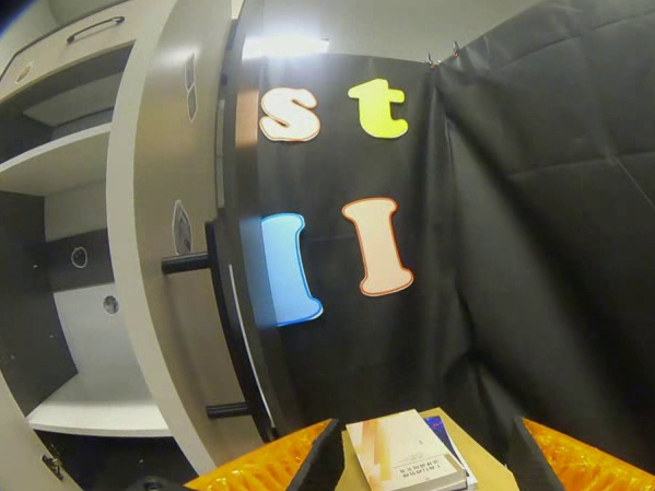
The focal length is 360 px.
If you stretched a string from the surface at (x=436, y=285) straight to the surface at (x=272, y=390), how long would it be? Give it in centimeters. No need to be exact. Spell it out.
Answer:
Eighty centimetres
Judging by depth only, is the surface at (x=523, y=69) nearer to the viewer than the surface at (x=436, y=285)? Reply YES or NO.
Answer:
YES
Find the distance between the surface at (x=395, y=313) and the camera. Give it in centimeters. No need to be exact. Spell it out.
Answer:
Ninety-nine centimetres
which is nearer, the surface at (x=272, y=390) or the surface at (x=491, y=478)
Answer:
The surface at (x=272, y=390)
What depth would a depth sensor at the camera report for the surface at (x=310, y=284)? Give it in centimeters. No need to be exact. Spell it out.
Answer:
Ninety-two centimetres
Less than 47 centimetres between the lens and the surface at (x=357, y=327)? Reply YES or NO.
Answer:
NO
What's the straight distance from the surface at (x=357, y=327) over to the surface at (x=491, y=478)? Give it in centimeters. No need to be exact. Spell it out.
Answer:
Fifty-seven centimetres
